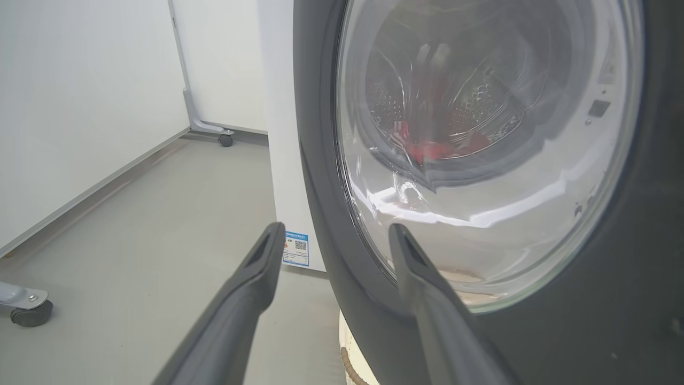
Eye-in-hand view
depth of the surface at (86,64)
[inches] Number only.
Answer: 25
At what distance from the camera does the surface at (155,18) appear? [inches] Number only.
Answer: 30
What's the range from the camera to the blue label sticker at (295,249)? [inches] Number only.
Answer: 22
